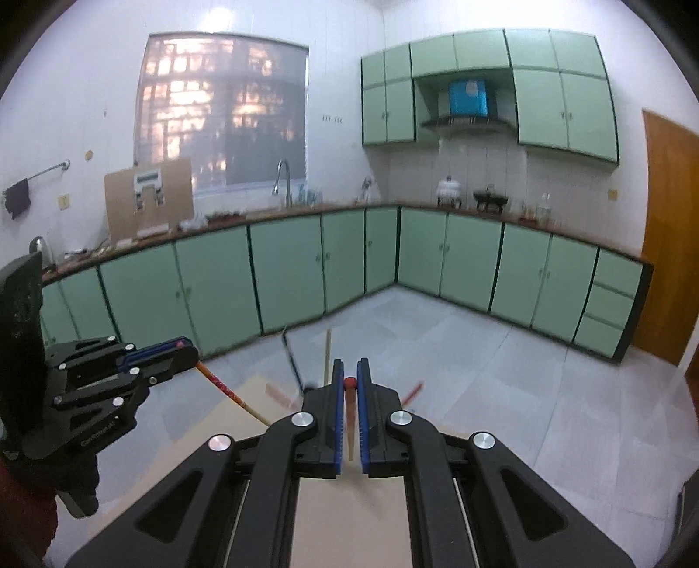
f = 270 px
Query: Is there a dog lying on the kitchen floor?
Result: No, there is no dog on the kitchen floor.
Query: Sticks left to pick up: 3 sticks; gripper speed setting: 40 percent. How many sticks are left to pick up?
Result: There are 3 sticks left to pick up.
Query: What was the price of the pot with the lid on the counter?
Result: The price of the pot cannot be determined from the photo.
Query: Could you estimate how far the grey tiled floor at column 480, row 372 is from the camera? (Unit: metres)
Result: approximately 1.35 m
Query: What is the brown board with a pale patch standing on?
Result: The brown board is standing on the countertop, in front of the window.
